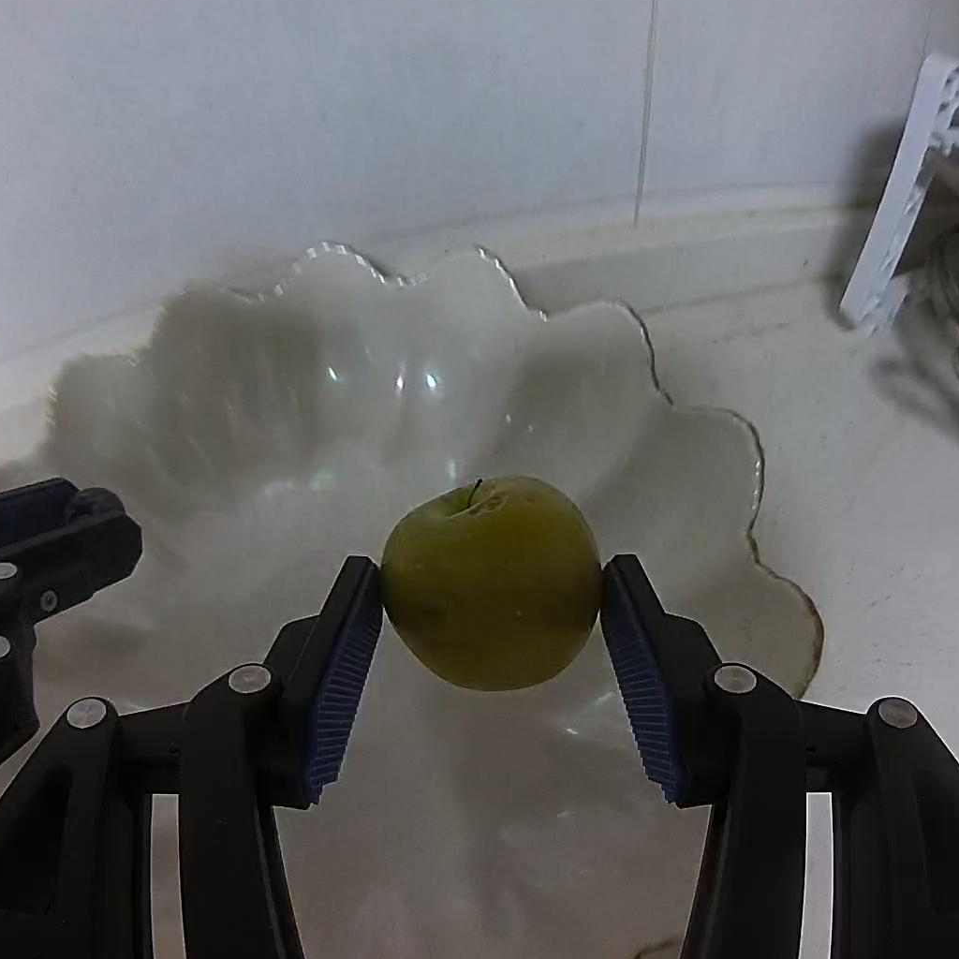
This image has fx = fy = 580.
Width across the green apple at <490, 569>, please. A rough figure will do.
41 millimeters.

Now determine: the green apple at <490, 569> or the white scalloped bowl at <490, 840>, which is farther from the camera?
The white scalloped bowl.

